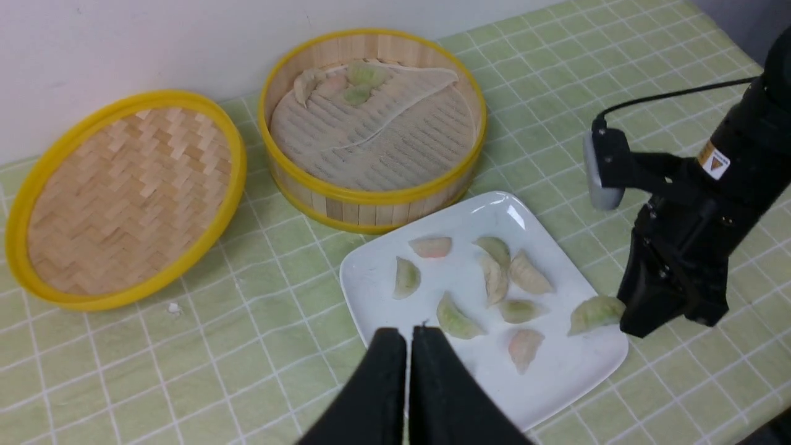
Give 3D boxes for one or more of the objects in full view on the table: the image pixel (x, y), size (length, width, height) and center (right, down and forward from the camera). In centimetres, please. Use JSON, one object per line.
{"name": "round bamboo steamer", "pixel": [337, 207], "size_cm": [26.5, 25.6, 6.6], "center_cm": [-2.7, -11.2, 66.3]}
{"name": "woven bamboo steamer lid", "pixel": [132, 196], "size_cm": [25.3, 24.8, 8.3], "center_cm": [-27.6, -3.0, 58.3]}

